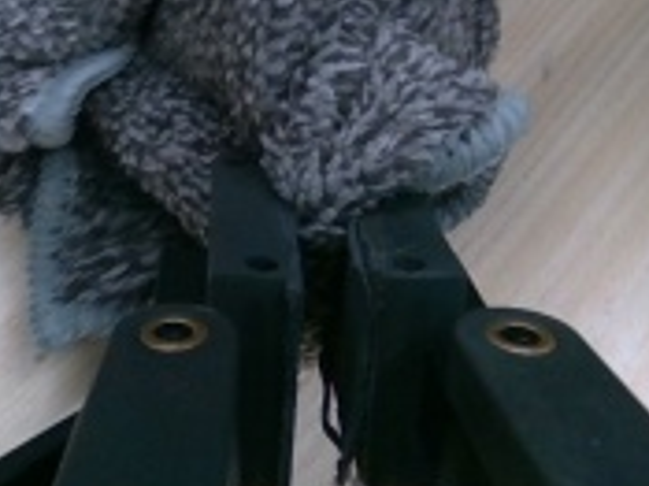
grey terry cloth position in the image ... (228,5)
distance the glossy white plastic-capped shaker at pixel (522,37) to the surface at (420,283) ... Glossy white plastic-capped shaker not visible.
